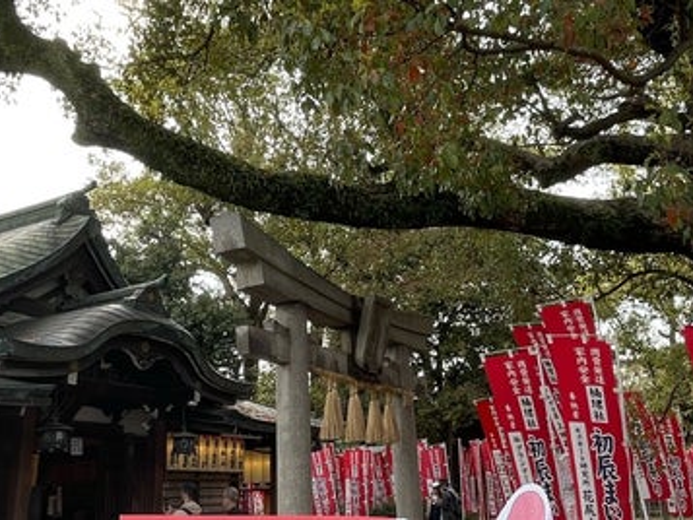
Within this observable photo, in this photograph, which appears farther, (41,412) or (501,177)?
(41,412)

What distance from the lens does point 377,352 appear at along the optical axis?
25.3 ft

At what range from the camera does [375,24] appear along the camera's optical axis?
5.07 m

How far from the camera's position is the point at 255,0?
21.0 feet

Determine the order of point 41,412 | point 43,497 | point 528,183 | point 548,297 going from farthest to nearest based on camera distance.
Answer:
point 548,297 → point 43,497 → point 41,412 → point 528,183

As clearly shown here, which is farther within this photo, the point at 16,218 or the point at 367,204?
the point at 16,218

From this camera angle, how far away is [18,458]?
8.85 m

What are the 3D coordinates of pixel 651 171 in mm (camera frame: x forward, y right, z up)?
(5170, 1946, 565)

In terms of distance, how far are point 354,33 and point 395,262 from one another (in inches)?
545

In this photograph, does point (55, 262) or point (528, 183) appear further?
point (55, 262)

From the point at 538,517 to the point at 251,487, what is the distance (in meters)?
13.7

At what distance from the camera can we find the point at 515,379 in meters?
8.15

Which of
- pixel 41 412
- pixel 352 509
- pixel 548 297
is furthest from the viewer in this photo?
pixel 352 509

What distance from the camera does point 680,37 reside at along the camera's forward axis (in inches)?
269

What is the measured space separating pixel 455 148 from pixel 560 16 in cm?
100

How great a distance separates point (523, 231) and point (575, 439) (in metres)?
1.97

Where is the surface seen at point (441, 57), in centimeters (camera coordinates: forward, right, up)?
(544, 64, 138)

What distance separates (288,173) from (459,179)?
169 cm

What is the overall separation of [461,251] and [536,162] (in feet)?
22.2

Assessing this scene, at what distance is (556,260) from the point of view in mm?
12249

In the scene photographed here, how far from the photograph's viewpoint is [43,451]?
30.9 feet

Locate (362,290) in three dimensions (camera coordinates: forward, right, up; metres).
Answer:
(18.32, 0.35, -0.69)

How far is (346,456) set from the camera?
19.1m
